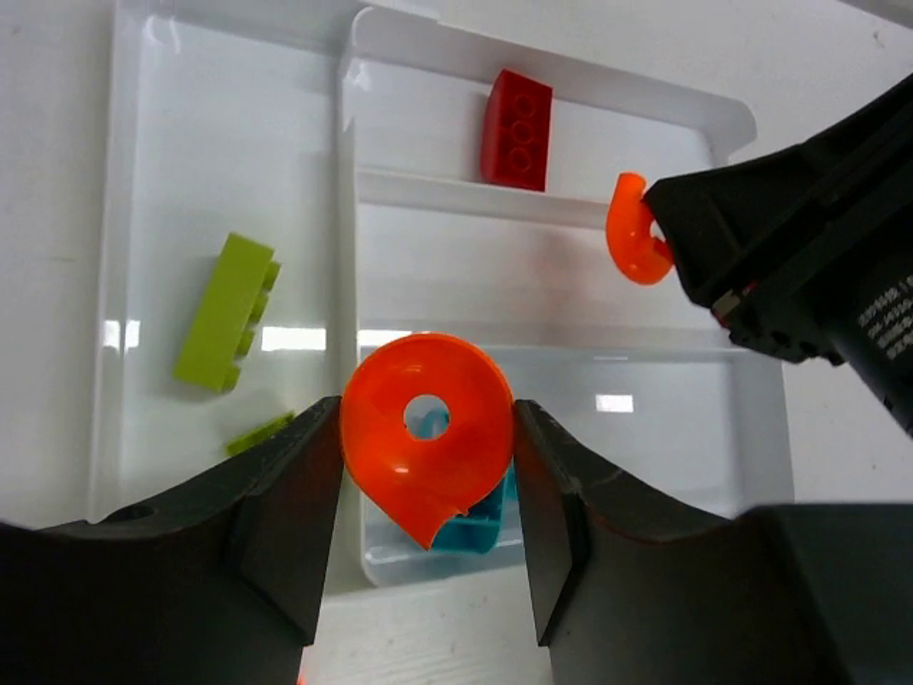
Does moving the long green brick @ (236, 298) to the image centre require decreasing its x-coordinate?
No
Moving the long green brick @ (236, 298) the least distance sideways to touch a side border, which border, right or left, would it touch?
Left
